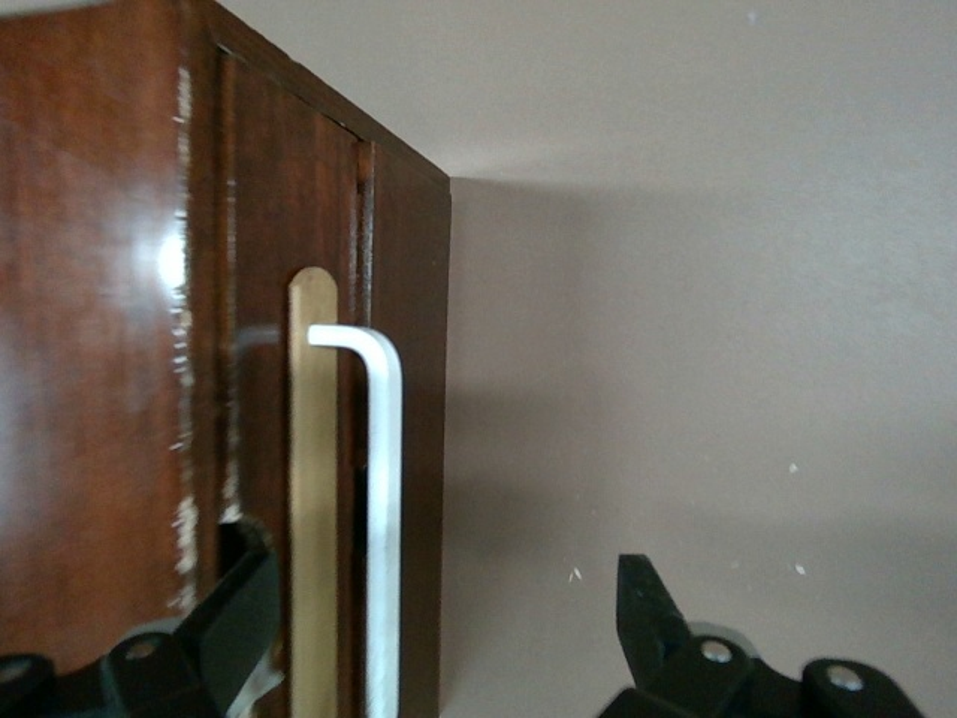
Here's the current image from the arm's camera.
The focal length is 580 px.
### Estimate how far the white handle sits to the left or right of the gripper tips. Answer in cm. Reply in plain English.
The lateral offset of the white handle from the gripper fingertips is 2.8 cm left.

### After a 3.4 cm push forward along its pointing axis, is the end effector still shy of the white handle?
yep

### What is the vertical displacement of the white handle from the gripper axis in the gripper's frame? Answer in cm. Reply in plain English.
For the arm to point straight at the white handle, its up/down shift in the gripper's own frame is 6.5 cm up.

